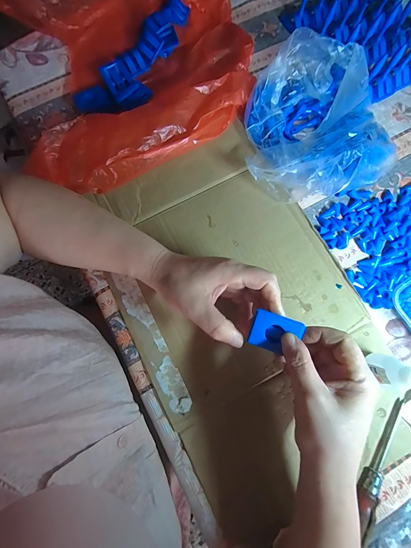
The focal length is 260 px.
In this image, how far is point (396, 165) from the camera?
0.358 m

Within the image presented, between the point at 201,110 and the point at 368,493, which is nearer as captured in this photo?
the point at 368,493

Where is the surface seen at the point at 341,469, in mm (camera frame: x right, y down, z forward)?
(99, 142, 193)

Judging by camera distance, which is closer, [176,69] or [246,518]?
[246,518]

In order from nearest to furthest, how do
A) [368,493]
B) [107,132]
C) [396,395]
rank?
[368,493]
[396,395]
[107,132]

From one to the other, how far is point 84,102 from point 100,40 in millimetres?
114

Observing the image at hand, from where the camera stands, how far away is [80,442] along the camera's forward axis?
0.220 m

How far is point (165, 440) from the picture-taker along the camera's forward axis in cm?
27.8

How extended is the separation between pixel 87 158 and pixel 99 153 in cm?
1.7

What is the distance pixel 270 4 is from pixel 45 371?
24.14 inches

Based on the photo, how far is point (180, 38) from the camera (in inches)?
15.54

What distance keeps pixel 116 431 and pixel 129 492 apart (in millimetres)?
48

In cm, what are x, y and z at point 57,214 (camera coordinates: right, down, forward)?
(-15.1, -6.1, 26.8)

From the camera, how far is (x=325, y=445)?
192 millimetres

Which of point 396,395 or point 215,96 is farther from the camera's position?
point 215,96

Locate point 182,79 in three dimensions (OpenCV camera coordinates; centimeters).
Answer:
(-3.3, -27.7, 37.7)

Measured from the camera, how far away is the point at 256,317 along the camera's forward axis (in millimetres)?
241

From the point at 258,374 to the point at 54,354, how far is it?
20.1cm

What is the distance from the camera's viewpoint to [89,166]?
31.9 centimetres

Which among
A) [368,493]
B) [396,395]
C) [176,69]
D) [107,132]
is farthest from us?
[176,69]

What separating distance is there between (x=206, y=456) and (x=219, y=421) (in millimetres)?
35

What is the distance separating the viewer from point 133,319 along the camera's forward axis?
0.302 meters

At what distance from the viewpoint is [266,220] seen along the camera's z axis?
0.329 meters
